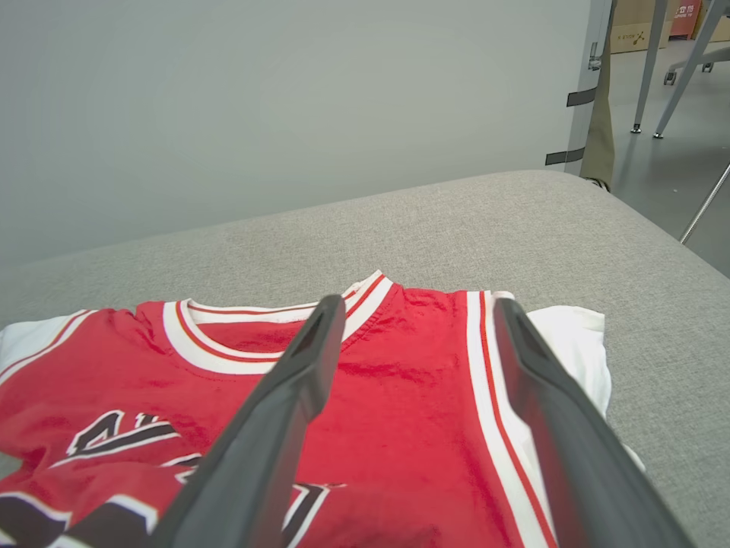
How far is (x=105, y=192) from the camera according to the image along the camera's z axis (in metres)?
0.640

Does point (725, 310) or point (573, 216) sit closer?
point (725, 310)

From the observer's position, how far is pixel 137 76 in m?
0.530

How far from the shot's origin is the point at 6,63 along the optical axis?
1.695 feet

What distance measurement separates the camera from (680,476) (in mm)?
160

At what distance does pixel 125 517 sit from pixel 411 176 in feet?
1.899

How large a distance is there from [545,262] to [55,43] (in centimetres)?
65.6

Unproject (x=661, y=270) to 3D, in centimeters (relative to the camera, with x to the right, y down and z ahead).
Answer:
(23.6, -0.3, 27.0)

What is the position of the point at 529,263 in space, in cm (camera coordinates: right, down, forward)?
(13.4, -0.8, 29.1)

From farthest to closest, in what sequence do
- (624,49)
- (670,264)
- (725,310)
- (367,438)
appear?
1. (624,49)
2. (670,264)
3. (725,310)
4. (367,438)

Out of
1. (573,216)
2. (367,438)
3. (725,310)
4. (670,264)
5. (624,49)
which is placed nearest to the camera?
(367,438)

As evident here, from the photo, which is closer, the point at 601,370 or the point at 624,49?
the point at 601,370

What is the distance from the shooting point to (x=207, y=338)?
26.3cm

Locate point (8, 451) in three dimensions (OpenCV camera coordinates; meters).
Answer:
(-0.173, 0.086, 0.190)

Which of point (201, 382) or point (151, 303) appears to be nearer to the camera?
point (201, 382)

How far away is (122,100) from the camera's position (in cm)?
54.9

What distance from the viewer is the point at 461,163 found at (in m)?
0.608

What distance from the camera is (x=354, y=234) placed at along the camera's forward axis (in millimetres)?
366

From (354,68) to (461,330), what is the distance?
43.9 centimetres

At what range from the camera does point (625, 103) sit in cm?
163.0

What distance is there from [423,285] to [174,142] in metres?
0.492

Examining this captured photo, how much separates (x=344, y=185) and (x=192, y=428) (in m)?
0.486

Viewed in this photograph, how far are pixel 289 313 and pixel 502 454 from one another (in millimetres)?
170
